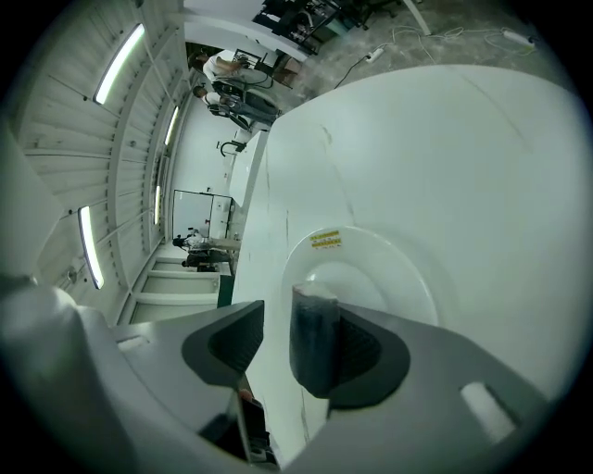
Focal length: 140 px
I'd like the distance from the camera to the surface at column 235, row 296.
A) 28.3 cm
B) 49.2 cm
B
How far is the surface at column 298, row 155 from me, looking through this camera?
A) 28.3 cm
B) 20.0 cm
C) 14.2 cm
B
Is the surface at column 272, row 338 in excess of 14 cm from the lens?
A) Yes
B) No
A
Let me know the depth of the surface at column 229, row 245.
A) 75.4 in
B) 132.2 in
B
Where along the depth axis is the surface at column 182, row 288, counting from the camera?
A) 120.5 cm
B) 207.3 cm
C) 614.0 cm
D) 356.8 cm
D
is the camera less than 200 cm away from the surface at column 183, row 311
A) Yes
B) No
B
